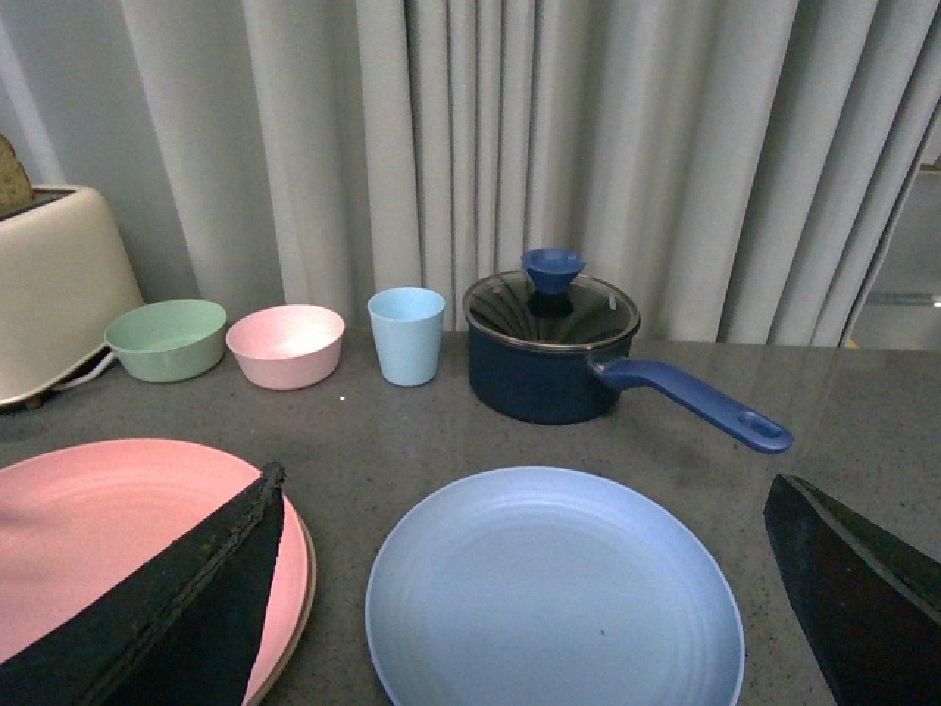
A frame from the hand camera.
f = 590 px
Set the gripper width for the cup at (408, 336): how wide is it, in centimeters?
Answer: 6.7 cm, roughly.
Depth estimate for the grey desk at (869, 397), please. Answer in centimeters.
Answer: The camera is 60.5 cm from the grey desk at (869, 397).
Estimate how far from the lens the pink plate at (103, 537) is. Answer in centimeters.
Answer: 41.3 cm.
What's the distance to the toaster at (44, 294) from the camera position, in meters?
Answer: Maybe 0.560 m.
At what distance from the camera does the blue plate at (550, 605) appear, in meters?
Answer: It's about 0.375 m away.
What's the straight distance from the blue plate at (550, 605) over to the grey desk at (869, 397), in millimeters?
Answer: 448 mm
